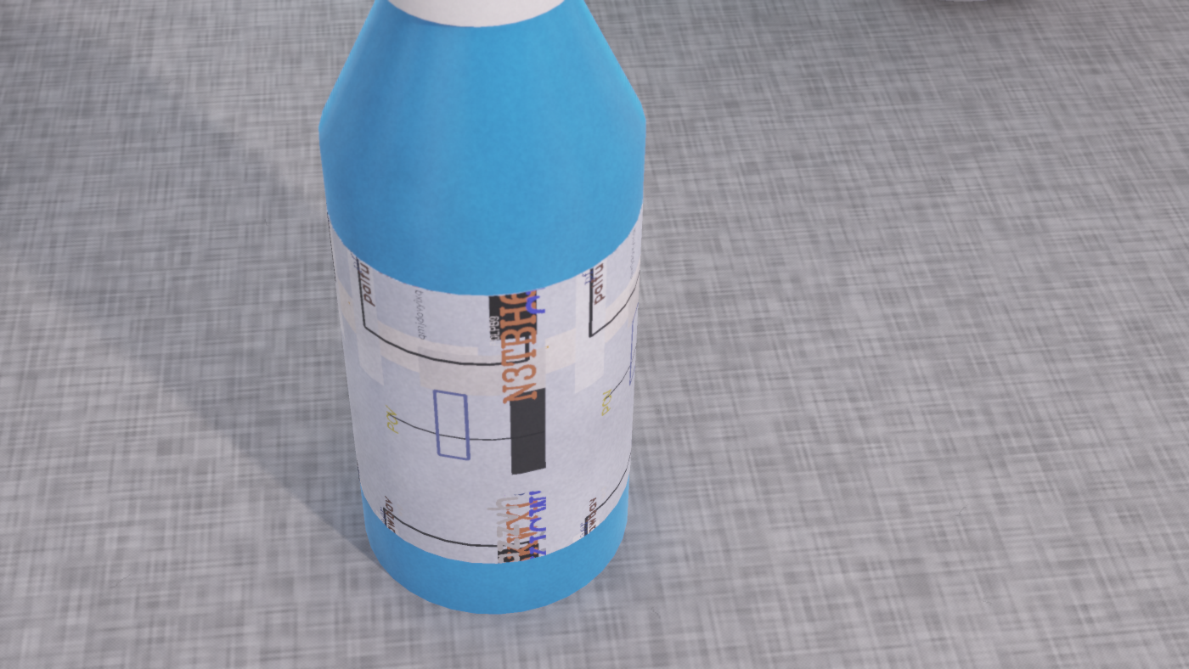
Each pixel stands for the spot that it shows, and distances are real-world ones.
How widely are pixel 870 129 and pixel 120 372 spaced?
0.625ft

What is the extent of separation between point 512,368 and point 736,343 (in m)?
0.106

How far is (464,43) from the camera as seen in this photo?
0.234 m

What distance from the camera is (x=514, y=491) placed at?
0.283m

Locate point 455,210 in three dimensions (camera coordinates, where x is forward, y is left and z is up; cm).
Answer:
(24.2, 2.0, 1.8)

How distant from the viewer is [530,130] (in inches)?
9.43

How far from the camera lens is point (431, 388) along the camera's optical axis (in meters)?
0.267

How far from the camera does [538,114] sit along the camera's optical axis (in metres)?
0.240

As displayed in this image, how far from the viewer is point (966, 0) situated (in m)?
0.459

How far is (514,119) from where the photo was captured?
238mm

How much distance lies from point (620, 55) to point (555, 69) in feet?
0.662

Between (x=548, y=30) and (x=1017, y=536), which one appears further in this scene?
(x=1017, y=536)

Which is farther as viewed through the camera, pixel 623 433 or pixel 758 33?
pixel 758 33

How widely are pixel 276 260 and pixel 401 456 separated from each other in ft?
0.355

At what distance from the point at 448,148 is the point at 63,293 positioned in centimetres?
16.1

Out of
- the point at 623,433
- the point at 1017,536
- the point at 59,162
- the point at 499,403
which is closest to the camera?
the point at 499,403

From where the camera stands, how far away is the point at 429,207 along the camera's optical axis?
0.795 feet

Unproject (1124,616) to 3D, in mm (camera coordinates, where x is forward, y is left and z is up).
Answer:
(309, -98, -52)

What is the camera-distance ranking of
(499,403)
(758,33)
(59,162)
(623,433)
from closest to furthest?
1. (499,403)
2. (623,433)
3. (59,162)
4. (758,33)

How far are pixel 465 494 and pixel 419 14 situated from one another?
8.8 cm

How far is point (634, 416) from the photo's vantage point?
343mm

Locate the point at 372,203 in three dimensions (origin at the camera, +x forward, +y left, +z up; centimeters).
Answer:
(24.6, 3.3, 1.9)

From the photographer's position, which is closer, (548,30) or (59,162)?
(548,30)
